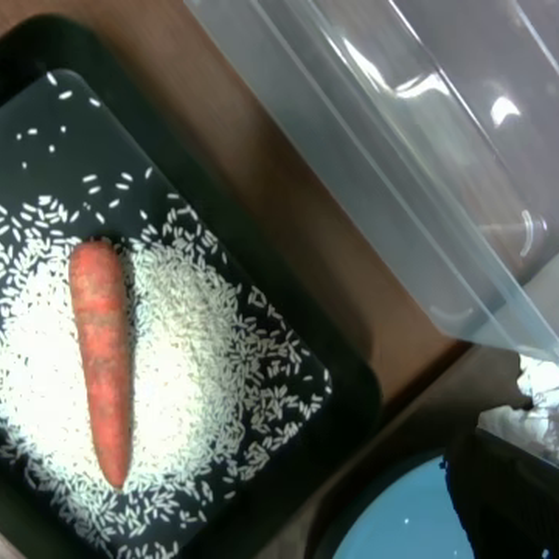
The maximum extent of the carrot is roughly 5.1 in.
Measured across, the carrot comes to 0.9 in.
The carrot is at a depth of 10.0 in.
